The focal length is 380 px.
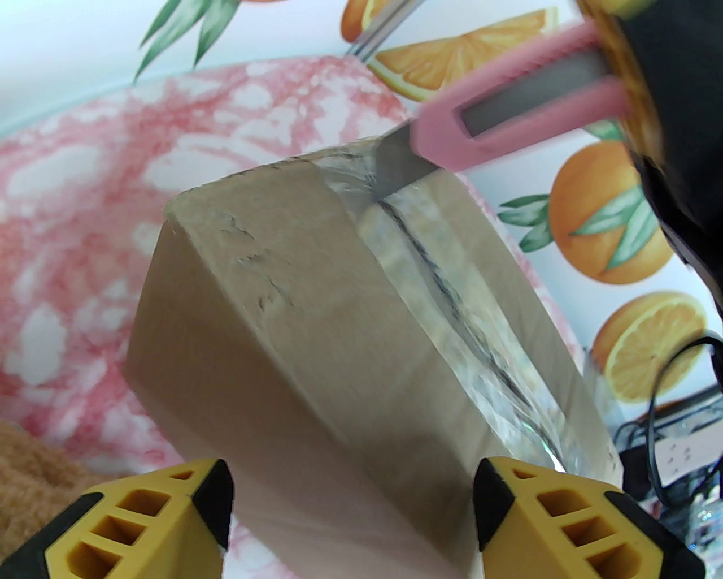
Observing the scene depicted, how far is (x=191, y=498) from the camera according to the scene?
0.218 feet

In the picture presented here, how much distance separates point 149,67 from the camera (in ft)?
0.957

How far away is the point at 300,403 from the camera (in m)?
0.081

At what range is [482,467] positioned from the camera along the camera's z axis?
0.087 m

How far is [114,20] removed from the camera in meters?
0.200

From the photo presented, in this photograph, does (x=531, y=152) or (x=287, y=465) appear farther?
(x=531, y=152)

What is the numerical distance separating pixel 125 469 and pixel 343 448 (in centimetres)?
16.6

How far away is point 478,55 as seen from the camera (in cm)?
51.0

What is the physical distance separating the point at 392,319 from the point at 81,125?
301mm

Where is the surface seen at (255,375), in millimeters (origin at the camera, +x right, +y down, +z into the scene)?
(-23, 20, 86)

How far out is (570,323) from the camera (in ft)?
2.201

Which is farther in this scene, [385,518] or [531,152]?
[531,152]

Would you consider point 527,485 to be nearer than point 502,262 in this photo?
Yes

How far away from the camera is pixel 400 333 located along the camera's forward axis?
10.1 cm

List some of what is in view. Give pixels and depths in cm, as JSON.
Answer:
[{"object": "box", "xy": [294, 317], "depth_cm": 8.5}, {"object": "pink utility knife", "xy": [508, 96], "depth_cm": 8.3}]

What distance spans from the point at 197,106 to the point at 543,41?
329 mm

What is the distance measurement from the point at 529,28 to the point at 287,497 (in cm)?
65.9

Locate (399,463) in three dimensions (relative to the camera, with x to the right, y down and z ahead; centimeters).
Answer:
(1.2, 4.2, 8.5)
